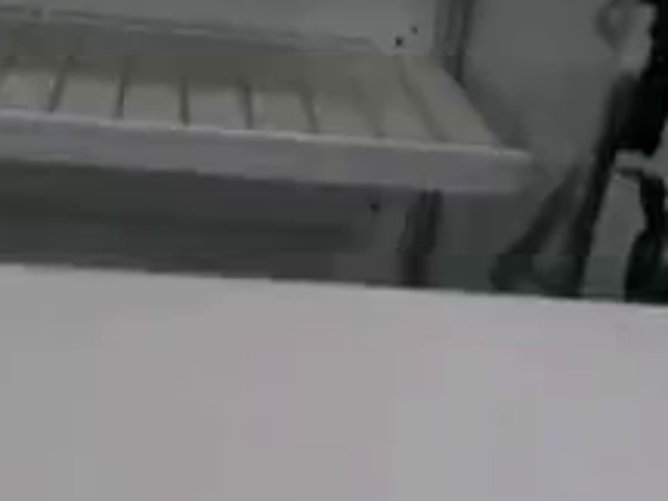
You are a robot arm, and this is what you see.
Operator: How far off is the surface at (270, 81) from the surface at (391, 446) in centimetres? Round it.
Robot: 75 cm.
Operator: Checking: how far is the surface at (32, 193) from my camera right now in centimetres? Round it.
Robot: 122 cm.
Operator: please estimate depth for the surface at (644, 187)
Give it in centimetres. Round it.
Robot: 123 cm.
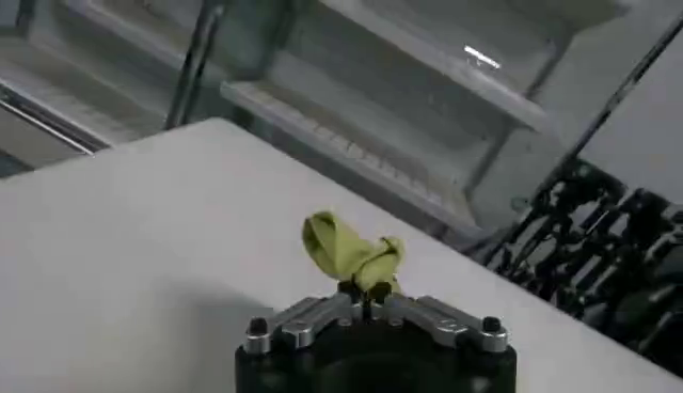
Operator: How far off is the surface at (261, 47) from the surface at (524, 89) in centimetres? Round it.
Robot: 98 cm.
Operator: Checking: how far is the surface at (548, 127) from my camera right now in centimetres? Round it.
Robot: 99 cm.
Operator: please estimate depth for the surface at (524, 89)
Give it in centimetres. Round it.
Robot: 132 cm.
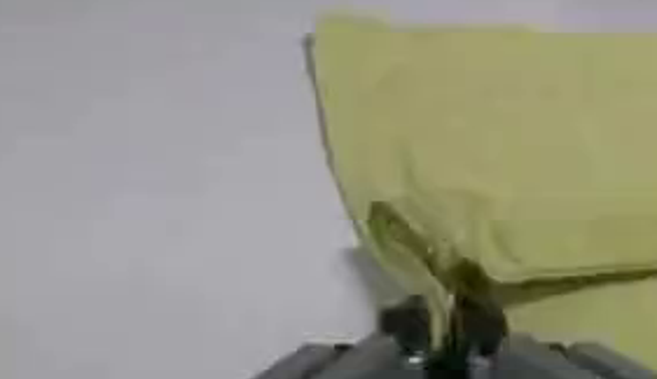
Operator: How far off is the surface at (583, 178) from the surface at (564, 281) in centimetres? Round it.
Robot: 7 cm.
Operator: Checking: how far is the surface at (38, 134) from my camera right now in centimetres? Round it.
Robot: 32 cm.
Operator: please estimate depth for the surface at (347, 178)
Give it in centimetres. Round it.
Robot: 29 cm.
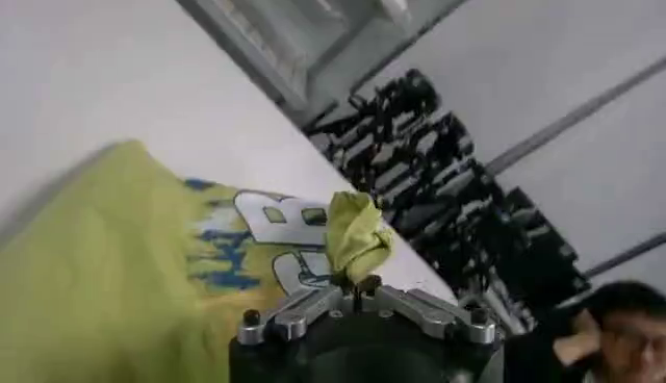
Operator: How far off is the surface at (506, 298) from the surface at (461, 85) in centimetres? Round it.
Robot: 111 cm.
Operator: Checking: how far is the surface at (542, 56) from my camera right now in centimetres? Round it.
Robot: 159 cm.
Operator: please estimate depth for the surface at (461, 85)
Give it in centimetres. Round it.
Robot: 163 cm.
